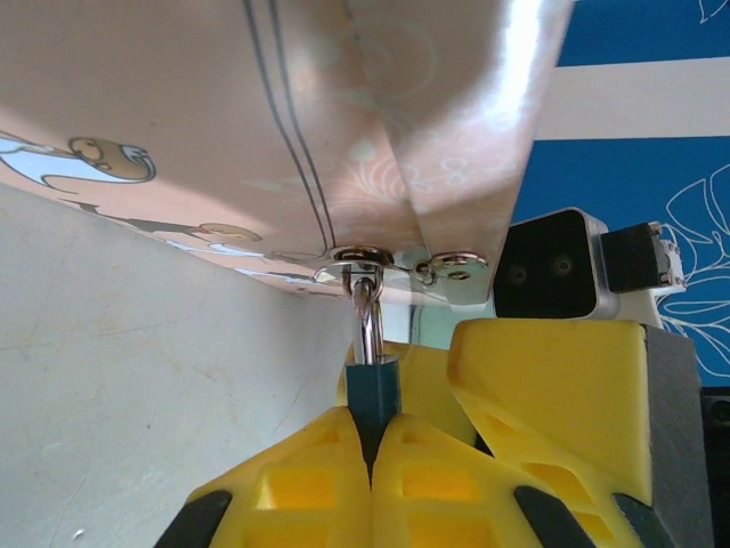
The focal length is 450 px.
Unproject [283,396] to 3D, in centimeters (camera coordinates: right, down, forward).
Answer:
(-3.6, 5.4, 19.8)

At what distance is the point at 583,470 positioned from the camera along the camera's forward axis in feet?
0.25

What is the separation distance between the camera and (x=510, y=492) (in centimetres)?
6.1

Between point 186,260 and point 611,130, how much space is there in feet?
2.35

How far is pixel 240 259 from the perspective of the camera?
128mm

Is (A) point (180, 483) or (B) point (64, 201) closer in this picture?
(B) point (64, 201)

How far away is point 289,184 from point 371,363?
4.3 centimetres

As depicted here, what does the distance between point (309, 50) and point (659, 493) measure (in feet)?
0.28

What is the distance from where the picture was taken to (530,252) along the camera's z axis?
177 millimetres

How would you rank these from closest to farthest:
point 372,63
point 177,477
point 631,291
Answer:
1. point 372,63
2. point 177,477
3. point 631,291

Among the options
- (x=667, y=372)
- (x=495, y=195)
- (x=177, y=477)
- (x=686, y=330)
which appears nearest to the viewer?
(x=495, y=195)

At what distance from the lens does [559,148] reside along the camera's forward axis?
0.68m

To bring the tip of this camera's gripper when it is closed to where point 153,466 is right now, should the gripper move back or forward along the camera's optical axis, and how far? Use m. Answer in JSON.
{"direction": "forward", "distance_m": 0.023}

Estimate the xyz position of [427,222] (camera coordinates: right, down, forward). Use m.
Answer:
(0.011, -0.009, 0.080)

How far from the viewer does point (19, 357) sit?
80mm

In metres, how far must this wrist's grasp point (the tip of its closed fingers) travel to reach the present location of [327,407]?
0.17

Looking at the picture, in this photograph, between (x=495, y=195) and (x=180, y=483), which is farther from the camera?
(x=180, y=483)

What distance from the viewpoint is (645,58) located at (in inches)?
25.88

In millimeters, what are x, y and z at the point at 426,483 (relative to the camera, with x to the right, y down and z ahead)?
(10, 33, 71)

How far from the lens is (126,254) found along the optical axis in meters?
0.10

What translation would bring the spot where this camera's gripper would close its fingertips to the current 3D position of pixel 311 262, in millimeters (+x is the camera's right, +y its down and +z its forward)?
(-16, -38, 25)

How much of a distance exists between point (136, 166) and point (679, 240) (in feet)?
2.50

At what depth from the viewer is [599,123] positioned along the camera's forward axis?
2.200ft

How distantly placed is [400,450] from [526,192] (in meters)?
0.68

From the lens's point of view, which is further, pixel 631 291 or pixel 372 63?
pixel 631 291

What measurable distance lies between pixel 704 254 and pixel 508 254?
2.060 ft

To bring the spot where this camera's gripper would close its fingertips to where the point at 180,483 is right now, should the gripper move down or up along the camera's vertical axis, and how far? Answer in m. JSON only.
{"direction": "down", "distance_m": 0.025}
